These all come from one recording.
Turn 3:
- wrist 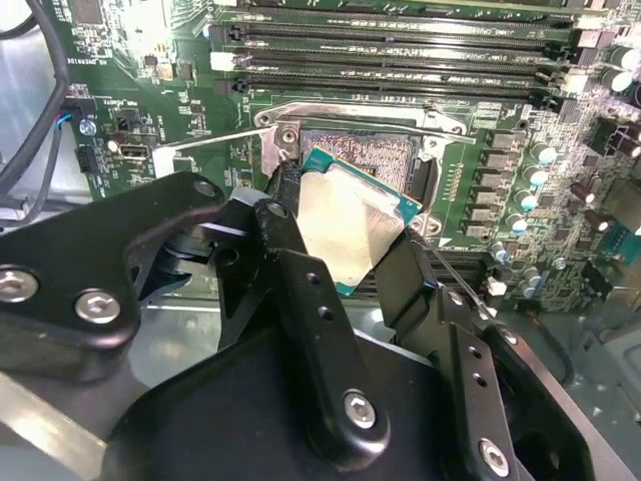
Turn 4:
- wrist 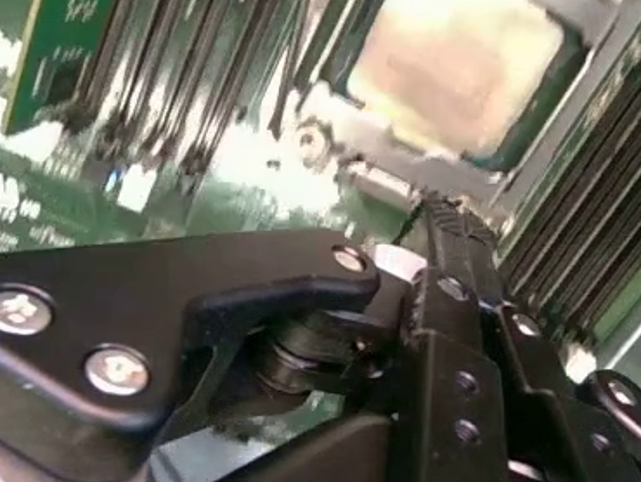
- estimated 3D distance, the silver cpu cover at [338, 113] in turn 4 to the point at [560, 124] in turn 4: 0.058 metres
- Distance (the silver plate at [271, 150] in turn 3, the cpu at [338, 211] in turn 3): 0.062 metres
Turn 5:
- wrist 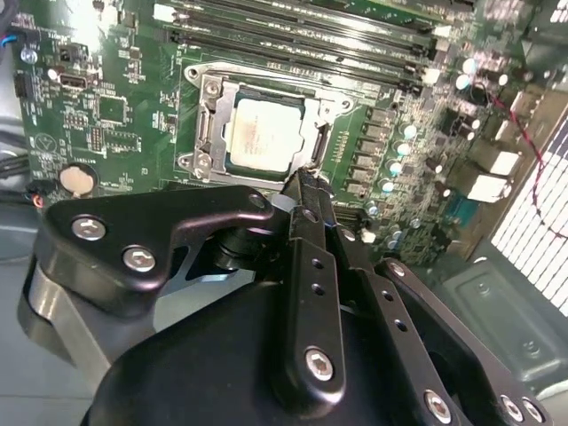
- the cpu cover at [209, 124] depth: 0.214 metres
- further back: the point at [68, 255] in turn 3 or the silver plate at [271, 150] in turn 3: the silver plate at [271, 150] in turn 3
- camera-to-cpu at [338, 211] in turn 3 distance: 0.142 metres
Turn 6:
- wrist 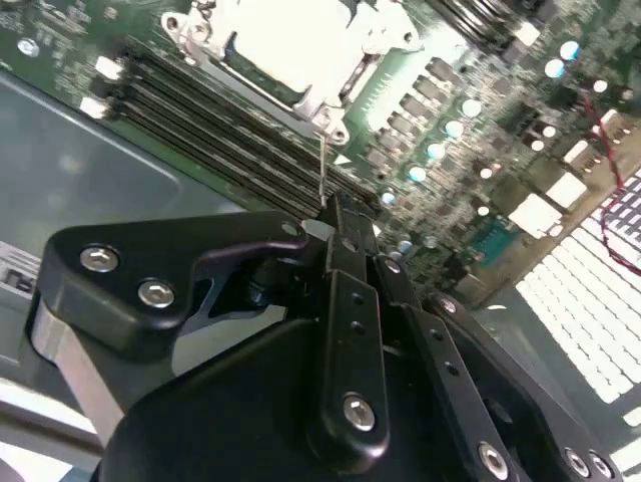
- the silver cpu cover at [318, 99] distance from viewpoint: 0.193 metres
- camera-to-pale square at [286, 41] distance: 0.179 metres
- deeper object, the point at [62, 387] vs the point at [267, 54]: the point at [267, 54]
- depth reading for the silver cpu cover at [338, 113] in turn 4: 0.176 metres
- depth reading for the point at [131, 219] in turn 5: 0.078 metres
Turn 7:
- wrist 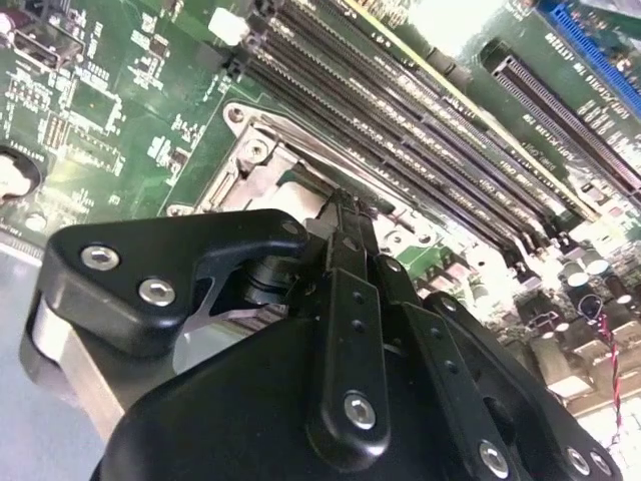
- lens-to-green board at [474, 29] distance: 0.123 metres
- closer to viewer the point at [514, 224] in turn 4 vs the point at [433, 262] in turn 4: the point at [433, 262] in turn 4
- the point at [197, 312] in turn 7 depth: 0.091 metres
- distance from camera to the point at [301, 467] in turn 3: 0.057 metres
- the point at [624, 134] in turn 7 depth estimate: 0.140 metres
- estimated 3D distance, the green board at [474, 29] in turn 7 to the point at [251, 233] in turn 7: 0.094 metres
